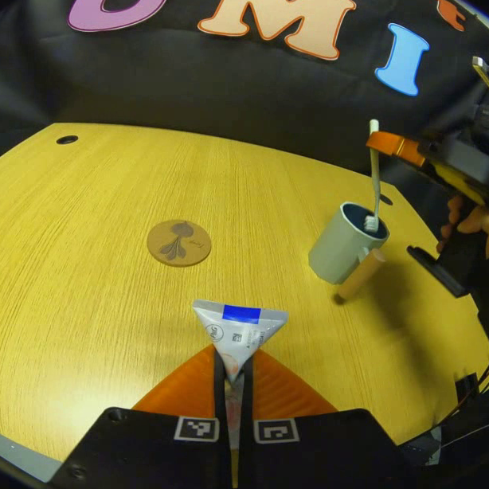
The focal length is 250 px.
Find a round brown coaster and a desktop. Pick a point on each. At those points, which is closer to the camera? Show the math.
Round brown coaster: at (178, 242), depth ≈ 30.2 cm
Desktop: at (46, 273), depth ≈ 22.4 cm
Comparison: 22.4 < 30.2
Closer: desktop
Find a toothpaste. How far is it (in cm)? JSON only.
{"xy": [238, 330], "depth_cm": 12.8}
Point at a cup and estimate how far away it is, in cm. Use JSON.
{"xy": [346, 243], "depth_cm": 27.4}
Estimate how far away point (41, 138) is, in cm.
43.5
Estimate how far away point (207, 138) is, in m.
0.578
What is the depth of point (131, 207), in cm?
33.4
